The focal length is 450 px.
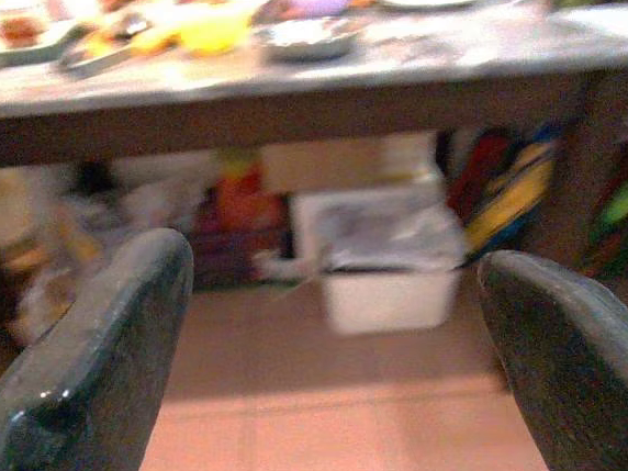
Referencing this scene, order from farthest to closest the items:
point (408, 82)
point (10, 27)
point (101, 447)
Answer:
point (10, 27) > point (408, 82) > point (101, 447)

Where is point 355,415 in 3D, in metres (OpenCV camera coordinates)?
(0.088, 0.387, 0.968)

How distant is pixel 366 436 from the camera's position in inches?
36.57

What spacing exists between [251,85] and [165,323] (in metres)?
0.515

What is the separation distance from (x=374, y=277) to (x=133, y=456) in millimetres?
962

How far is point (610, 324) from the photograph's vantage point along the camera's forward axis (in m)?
0.067

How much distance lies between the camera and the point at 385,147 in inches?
43.25

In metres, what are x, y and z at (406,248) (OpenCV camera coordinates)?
(0.204, 0.028, 0.989)

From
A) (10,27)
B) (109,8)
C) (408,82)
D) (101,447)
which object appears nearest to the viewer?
(101,447)

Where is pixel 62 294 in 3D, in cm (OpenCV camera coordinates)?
(-64.4, 15.1, 113.1)

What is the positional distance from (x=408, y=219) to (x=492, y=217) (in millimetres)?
212

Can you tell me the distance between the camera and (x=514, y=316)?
3.50 inches

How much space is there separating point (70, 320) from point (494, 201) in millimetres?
1095

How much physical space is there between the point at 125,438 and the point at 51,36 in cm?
96.8

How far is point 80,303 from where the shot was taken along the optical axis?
0.227 feet

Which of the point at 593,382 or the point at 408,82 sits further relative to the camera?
the point at 408,82

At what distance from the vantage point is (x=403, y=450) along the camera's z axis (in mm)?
896

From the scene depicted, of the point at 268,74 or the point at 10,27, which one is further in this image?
the point at 10,27

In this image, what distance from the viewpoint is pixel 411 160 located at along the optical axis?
1.128 metres

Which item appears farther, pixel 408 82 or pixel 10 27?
pixel 10 27

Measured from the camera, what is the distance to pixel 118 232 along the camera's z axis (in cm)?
112.1

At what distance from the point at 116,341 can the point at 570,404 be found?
0.232ft

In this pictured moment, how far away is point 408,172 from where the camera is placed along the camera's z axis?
1.136 meters
